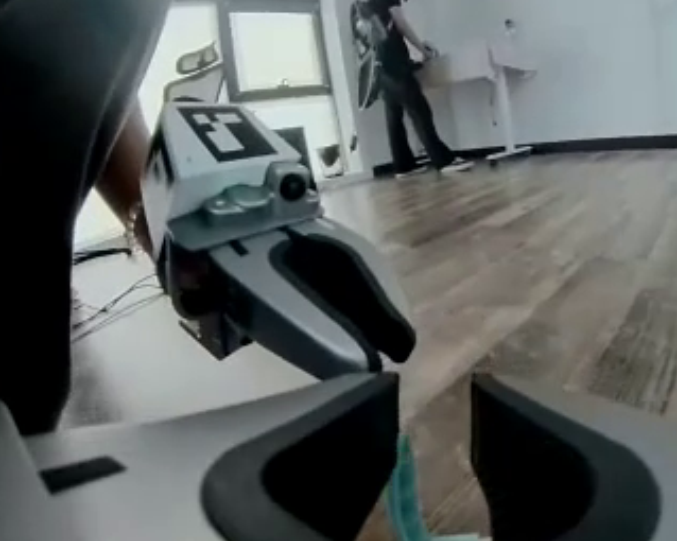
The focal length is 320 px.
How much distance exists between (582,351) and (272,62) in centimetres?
312.5

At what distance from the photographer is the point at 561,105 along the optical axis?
1779 millimetres

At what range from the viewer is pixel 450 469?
0.774 ft

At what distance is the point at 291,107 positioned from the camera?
275.4cm

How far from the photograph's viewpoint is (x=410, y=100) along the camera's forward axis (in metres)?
2.191

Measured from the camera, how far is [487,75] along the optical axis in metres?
1.727

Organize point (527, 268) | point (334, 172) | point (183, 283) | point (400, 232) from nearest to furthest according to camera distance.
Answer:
1. point (183, 283)
2. point (527, 268)
3. point (400, 232)
4. point (334, 172)

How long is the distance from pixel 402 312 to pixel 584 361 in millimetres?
254

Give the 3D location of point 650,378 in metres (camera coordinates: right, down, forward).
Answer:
(0.286, 0.122, 0.208)

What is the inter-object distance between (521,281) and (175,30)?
122.94 inches

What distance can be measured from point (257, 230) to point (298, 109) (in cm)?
298.7

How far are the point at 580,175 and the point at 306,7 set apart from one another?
2.871 metres

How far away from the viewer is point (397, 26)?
196.4 centimetres

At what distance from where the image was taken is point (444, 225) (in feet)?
2.959

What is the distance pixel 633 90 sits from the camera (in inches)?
49.72

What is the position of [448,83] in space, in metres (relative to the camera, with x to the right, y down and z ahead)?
(0.777, -1.431, 2.063)

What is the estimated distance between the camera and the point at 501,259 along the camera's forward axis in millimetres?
571

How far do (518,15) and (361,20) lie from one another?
127.7 cm

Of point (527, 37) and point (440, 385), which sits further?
point (527, 37)

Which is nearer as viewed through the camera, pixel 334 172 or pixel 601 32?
pixel 601 32

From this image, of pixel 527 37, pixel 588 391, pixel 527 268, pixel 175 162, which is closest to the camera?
pixel 175 162

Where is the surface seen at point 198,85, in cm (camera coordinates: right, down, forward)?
(-99.9, -116.3, 194.5)

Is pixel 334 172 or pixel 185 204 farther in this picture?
pixel 334 172
